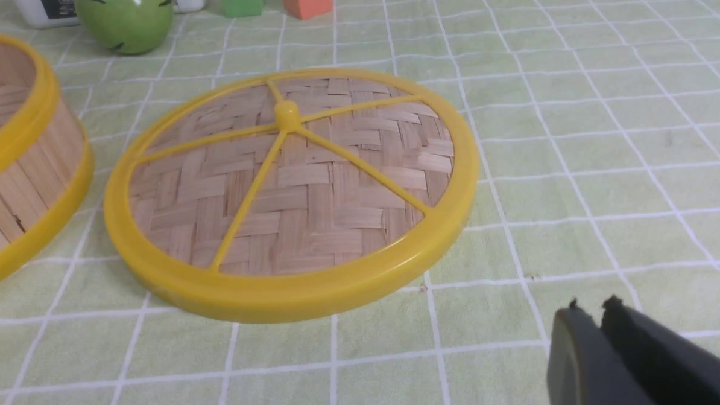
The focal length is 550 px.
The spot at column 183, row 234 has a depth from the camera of 28.8 centimetres.
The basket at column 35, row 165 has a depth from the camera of 31.1 centimetres.
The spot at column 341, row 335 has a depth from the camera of 26.6 centimetres.
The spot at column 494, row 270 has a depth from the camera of 28.8 centimetres.
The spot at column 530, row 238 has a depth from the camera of 30.2 centimetres.
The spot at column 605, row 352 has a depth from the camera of 9.3 centimetres.
